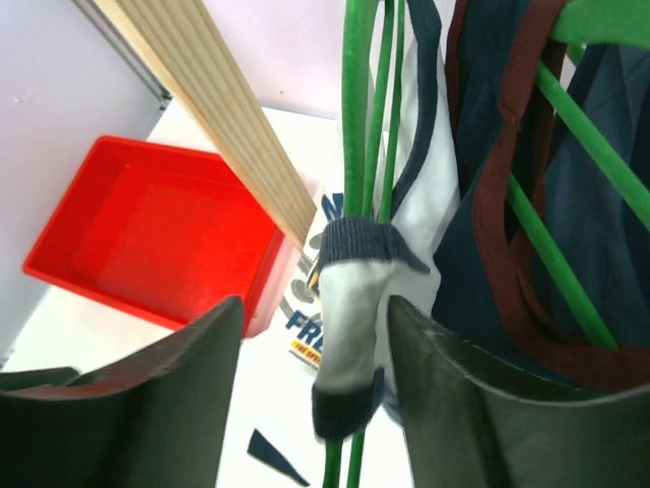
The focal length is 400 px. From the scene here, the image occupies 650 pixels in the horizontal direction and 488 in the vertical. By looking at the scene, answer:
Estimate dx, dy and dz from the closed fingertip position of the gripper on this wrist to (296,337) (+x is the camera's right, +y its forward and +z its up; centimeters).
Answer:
(-3.0, 31.7, -8.5)

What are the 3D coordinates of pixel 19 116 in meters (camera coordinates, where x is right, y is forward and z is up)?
(-0.532, 0.685, 0.228)

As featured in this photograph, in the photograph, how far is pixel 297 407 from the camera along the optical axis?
0.51 m

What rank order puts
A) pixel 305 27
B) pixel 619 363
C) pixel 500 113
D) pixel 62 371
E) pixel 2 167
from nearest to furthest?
pixel 619 363
pixel 500 113
pixel 62 371
pixel 305 27
pixel 2 167

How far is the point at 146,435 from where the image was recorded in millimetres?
65

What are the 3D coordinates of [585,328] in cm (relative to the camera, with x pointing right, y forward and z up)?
(12.3, 18.6, -3.9)

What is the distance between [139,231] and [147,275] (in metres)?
0.10

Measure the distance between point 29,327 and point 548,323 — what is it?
851 millimetres

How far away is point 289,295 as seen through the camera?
1.543 feet

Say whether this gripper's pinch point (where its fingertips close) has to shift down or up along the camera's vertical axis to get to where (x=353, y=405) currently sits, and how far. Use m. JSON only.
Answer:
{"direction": "down", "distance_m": 0.029}

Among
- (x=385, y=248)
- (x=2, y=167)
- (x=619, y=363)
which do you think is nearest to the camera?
(x=385, y=248)

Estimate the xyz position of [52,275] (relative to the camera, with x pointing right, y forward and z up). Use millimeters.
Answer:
(-472, 681, -48)

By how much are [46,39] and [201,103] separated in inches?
25.80

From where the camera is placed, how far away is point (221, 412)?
4.46 inches

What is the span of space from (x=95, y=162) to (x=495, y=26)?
2.552 feet

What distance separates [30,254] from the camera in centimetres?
69.1

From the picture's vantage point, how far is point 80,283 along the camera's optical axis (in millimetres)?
715

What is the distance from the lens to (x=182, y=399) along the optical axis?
0.08 m

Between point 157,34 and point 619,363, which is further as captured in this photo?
point 157,34

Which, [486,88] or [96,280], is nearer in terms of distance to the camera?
[486,88]

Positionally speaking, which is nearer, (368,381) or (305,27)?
(368,381)

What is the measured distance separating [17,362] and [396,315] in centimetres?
83.3

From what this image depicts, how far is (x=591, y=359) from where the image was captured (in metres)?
0.16

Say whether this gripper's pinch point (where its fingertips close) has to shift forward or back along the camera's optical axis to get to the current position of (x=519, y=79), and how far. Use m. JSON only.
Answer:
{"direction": "forward", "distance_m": 0.021}

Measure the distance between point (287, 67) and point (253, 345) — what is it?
0.46 m

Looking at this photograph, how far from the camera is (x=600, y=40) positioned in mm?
148

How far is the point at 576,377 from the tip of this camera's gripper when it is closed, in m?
0.11
